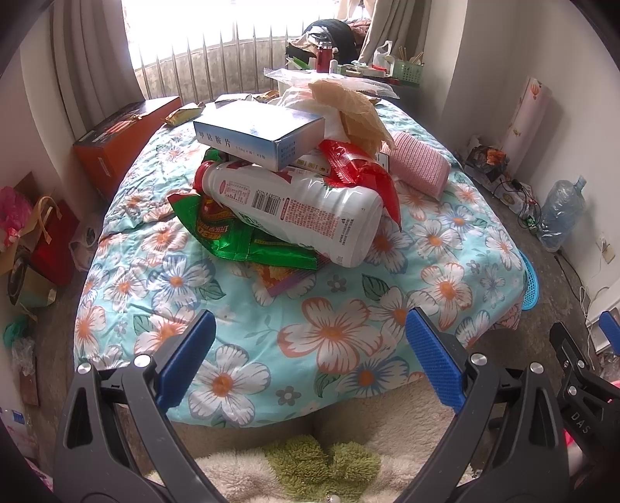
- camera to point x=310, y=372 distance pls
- approximately 0.163 meters
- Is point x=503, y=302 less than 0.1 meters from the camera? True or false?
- false
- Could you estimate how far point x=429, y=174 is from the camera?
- approximately 0.284 meters
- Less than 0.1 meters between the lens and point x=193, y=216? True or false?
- false
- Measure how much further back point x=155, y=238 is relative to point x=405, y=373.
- approximately 0.053 meters
